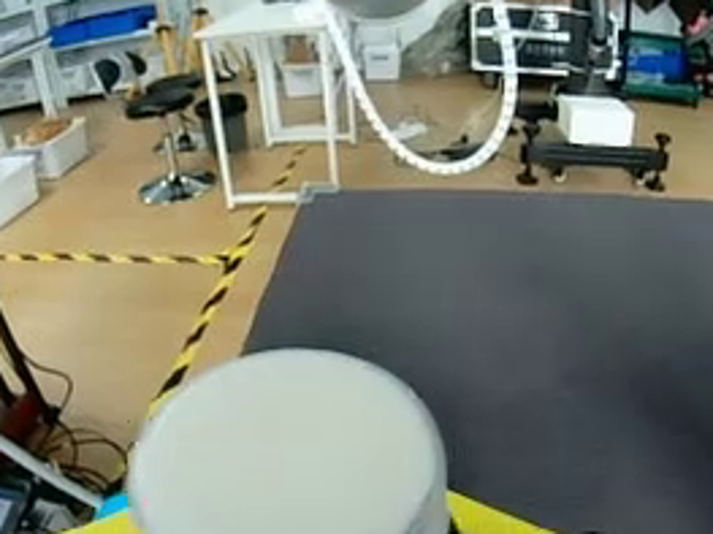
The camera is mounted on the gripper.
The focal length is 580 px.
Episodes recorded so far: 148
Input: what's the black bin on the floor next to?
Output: The black bin is next to a black-seated stool with a shiny metal base, close to the white frame table.
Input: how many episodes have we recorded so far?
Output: 148 episodes
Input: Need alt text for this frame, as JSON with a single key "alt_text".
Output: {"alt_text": "Wrist camera view of a workshop with a dark grey surface, a rounded off-white object in the foreground, yellow and black floor tape, and shelves and stools behind."}
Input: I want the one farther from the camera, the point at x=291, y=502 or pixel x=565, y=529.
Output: pixel x=565, y=529
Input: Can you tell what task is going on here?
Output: No clear task is visible; the dark surface looks empty and nothing is plainly being handled.
